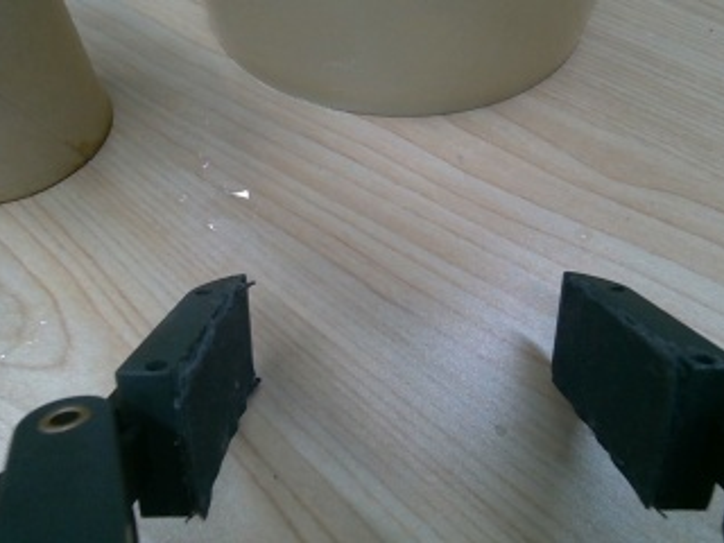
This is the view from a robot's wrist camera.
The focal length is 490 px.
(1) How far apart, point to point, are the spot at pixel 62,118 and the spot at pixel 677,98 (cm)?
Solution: 17.6 cm.
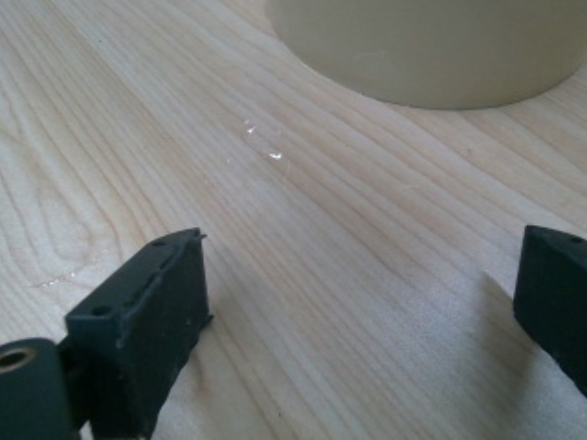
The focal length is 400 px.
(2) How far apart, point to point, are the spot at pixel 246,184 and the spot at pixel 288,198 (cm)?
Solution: 1.4 cm.
